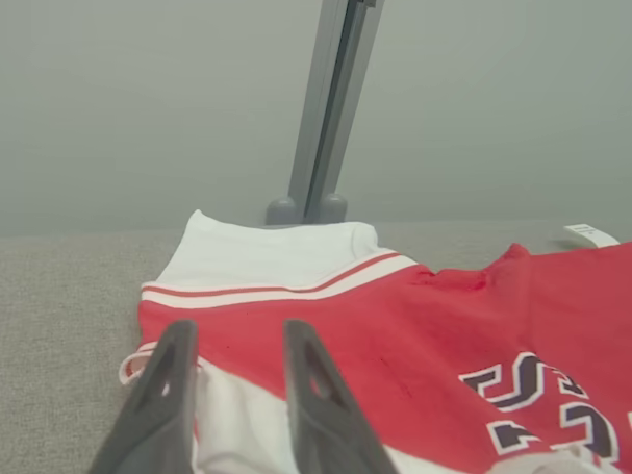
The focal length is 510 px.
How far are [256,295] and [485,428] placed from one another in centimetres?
11.7

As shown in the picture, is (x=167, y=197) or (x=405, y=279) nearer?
(x=405, y=279)

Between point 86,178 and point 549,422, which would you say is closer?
point 549,422

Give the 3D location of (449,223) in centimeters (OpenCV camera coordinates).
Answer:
(10.2, -0.9, 41.4)

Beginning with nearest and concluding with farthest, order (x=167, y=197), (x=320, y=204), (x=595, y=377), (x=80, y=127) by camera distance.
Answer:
(x=595, y=377)
(x=80, y=127)
(x=167, y=197)
(x=320, y=204)

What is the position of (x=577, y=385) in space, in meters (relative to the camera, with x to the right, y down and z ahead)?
(0.115, 0.066, 0.232)

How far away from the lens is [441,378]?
21.8 centimetres

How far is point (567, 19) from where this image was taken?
676 mm

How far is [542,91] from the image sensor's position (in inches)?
28.33

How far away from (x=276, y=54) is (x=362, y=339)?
424mm

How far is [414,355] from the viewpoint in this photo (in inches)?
9.07

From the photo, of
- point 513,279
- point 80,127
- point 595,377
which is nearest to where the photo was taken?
point 595,377

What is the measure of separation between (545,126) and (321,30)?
35.3 centimetres

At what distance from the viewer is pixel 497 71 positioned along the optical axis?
0.684 metres

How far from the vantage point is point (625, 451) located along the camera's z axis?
0.677ft

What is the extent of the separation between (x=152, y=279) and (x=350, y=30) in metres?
0.440

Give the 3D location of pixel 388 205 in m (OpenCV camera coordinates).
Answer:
(0.100, -0.041, 0.745)

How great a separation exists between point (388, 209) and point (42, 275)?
1.815ft

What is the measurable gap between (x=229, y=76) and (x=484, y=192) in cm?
41.0

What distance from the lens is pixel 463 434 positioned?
0.645 ft

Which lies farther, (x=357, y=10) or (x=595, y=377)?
(x=357, y=10)

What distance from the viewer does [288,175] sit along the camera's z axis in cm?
66.1

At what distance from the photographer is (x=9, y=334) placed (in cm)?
21.0
